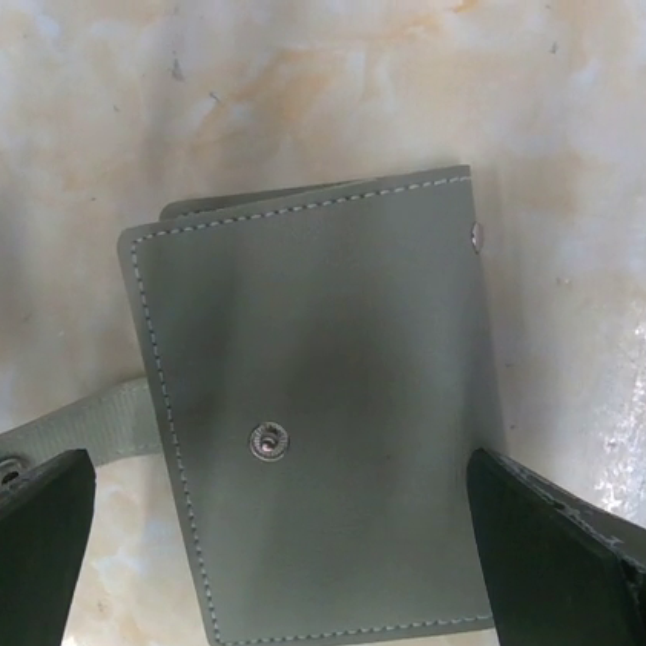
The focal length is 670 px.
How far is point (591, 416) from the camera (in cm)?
15.3
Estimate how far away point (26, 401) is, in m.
0.183
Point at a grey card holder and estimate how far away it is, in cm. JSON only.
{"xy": [309, 303], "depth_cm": 14.4}
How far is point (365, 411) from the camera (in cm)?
14.7
